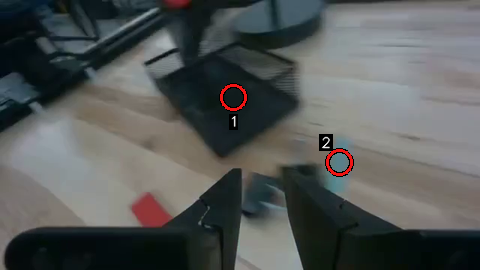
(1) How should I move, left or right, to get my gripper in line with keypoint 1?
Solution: left
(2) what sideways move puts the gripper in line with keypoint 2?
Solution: 0.069 meters right
